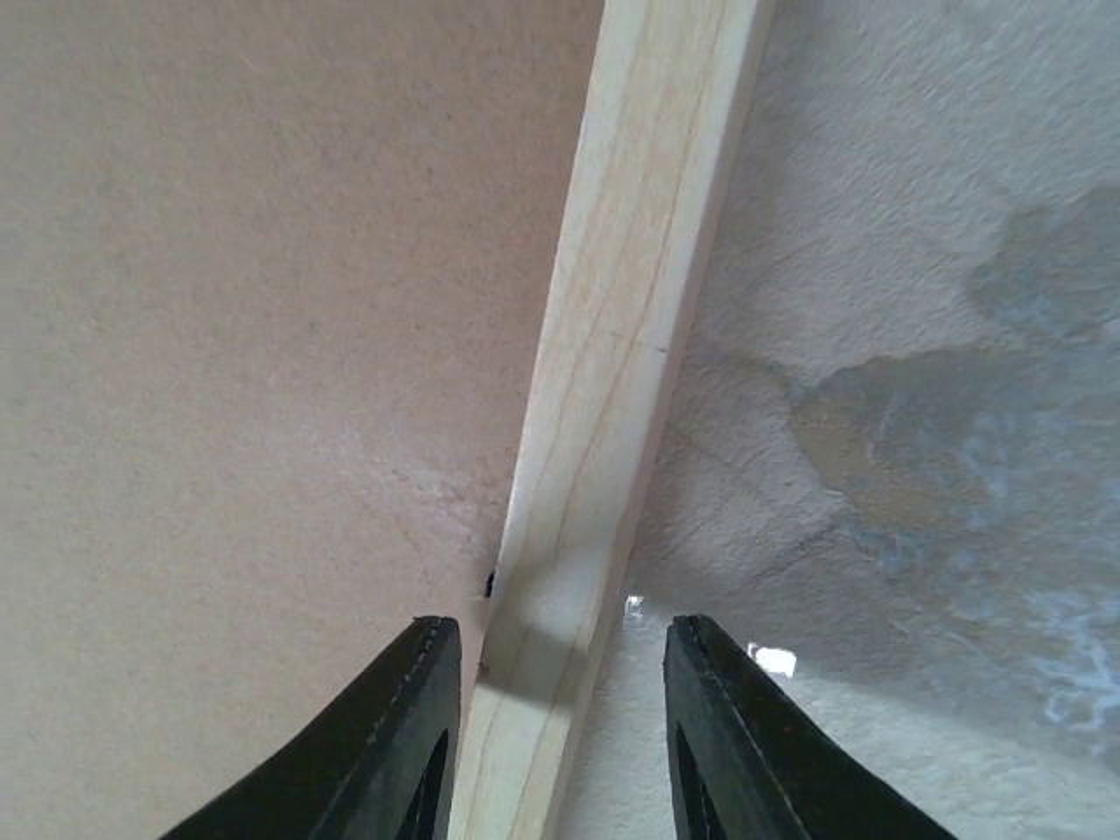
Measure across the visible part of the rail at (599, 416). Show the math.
True size: about 1.6 cm
Opposite edges: (529, 399), (658, 431)
Size in pixels = sqrt((658 - 529)^2 + (431 - 399)^2) = 133 px
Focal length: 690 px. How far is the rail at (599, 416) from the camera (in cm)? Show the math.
Depth = focal length * true size / size in pixels = 690 * 1.6 / 133 = 8.3 cm
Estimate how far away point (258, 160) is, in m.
0.104
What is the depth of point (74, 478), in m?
0.135
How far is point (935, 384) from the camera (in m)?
0.082
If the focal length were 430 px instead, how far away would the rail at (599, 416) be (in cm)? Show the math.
Depth = focal length * true size / size in pixels = 430 * 1.6 / 133 = 5.2 cm
